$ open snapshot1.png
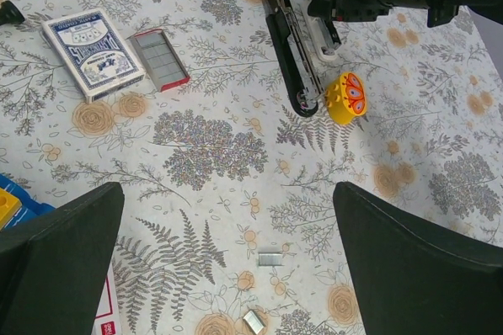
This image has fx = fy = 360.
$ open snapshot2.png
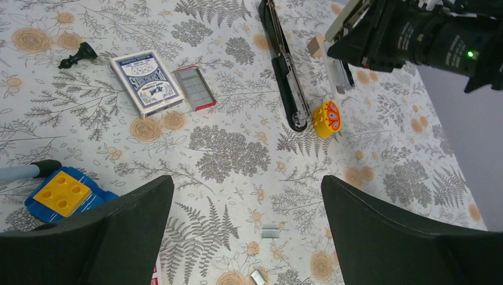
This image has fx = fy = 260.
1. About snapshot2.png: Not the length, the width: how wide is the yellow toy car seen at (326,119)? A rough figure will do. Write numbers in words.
Six centimetres
